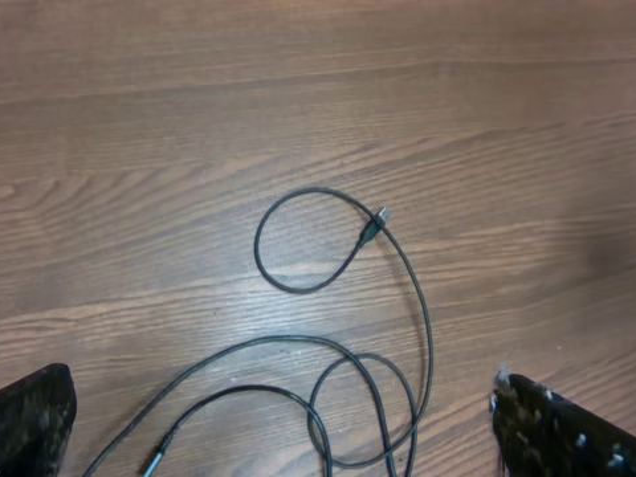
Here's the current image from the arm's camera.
What distance separates the surface at (268, 29) from the camera, in centimeters? Reply in plain English.
It's 50.1 cm away.

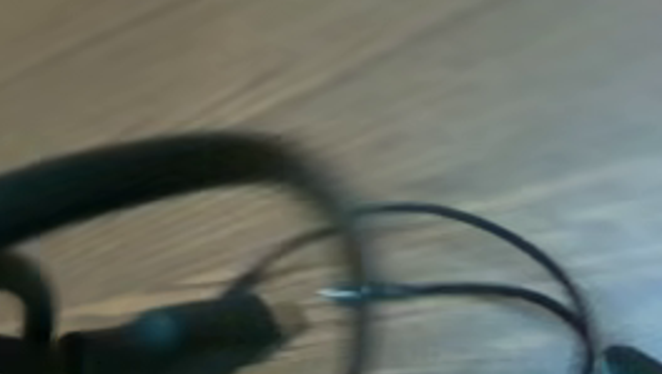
What distance separates the surface at (159, 219) from the camera, in centimeters? Reply in plain English.
It's 50.0 cm away.

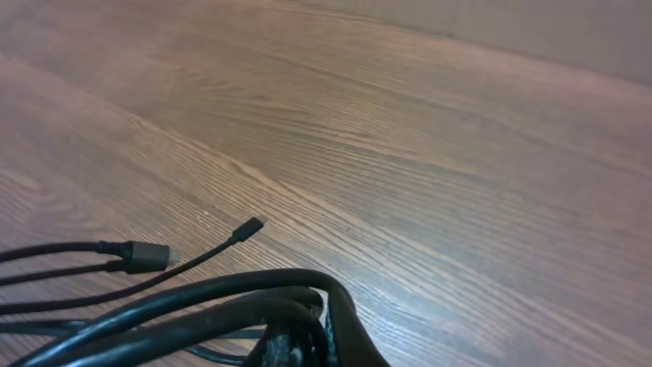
What distance separates the surface at (316, 241) from the camera, in centimeters? Reply in plain English.
It's 38.8 cm away.

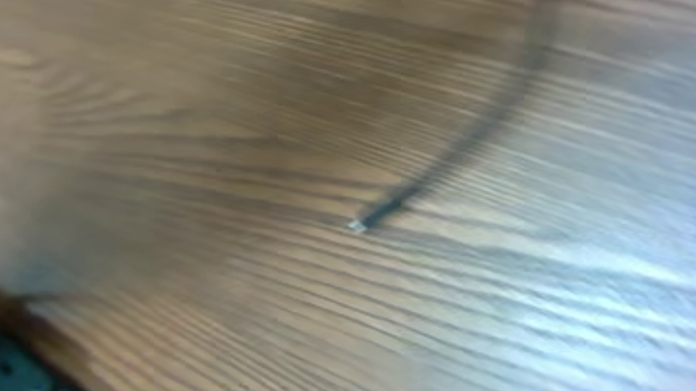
What distance separates the surface at (430, 52) from the camera, in centimeters? Reply in plain English.
It's 37.0 cm away.

